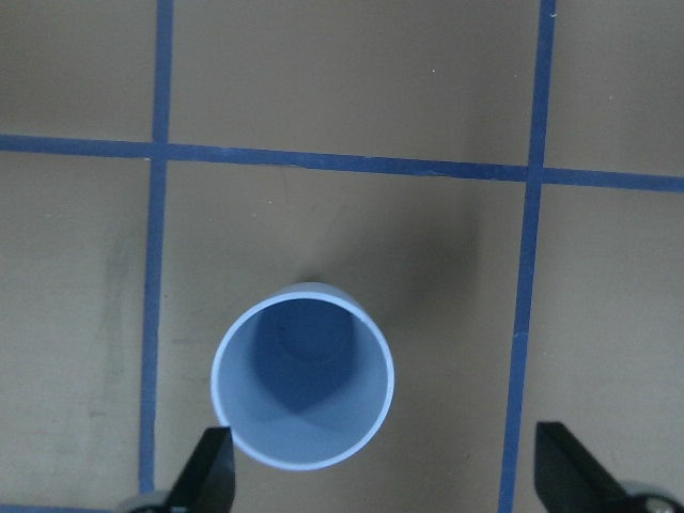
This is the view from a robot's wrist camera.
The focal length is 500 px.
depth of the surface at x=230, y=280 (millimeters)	312
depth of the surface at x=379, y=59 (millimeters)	301
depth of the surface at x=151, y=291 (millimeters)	311
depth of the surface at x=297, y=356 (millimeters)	316
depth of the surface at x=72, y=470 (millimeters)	319
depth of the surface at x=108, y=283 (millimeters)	310
